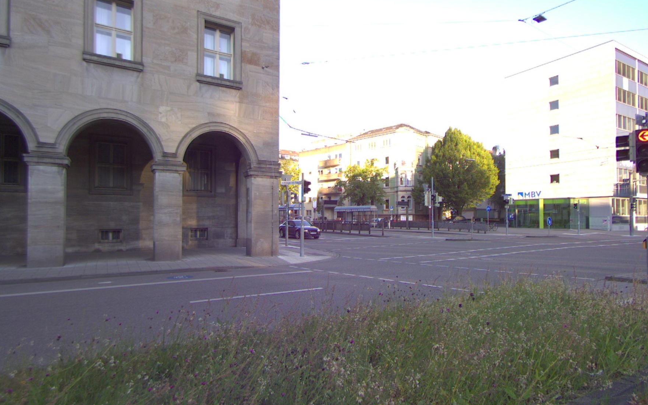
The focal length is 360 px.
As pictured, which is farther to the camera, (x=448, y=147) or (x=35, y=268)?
(x=448, y=147)

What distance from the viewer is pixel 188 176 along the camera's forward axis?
1696 cm

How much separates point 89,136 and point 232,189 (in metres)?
6.26

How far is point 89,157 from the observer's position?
14.7 m

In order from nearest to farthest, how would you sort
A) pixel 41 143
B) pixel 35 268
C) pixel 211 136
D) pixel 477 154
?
pixel 35 268 → pixel 41 143 → pixel 211 136 → pixel 477 154

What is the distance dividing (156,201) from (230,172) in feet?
17.4

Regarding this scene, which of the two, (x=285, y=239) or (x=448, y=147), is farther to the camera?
(x=448, y=147)

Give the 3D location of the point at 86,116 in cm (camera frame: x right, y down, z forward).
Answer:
(-779, -272, 1174)

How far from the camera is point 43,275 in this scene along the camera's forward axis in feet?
31.8

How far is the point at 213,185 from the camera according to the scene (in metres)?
17.3

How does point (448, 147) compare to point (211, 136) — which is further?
point (448, 147)

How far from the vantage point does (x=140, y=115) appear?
12.6 m

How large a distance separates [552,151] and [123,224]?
2270 inches

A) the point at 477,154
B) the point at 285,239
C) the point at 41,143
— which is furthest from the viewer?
the point at 477,154

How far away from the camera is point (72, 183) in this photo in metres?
14.4

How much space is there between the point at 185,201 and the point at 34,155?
6.34 meters

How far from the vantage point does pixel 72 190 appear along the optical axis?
47.1 ft

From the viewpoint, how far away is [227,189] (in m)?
17.7

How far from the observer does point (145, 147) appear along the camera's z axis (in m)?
15.8

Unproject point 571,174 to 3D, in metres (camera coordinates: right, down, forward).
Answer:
(33.17, -3.53, 49.64)

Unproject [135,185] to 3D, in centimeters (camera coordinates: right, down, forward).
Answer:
(-815, -70, 1551)

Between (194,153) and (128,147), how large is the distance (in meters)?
2.82

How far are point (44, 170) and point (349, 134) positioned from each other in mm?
66172
